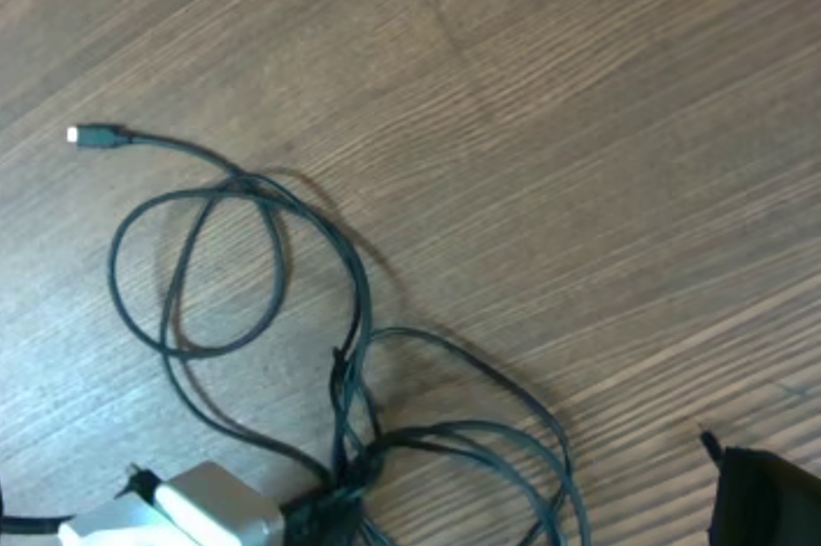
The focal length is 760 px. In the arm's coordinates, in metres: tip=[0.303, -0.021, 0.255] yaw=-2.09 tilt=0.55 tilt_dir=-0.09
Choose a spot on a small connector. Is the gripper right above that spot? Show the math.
Small connector: at (87, 135)
Going straight down, the gripper lands at: (508, 322)
Error right in the image ≈ -0.226 m
Error up in the image ≈ 0.095 m
Image right, in the arm's axes = (cos(yaw), sin(yaw)) = (cos(-2.09), sin(-2.09)) = (-0.496, -0.868)
Image up, in the arm's axes = (-sin(yaw), cos(yaw)) = (0.868, -0.496)
Move = error right × image right + error up × image up = -0.226 × (-0.496, -0.868) + 0.095 × (0.868, -0.496) = (0.195, 0.149) m
New position = tip + move = (0.303, -0.021) + (0.195, 0.149) = (0.498, 0.128) m
Distance to move = √(0.195² + 0.149²) = 0.245 m
Lined up (within 0.02 m)? 0.245 ≥ 0.02, so no
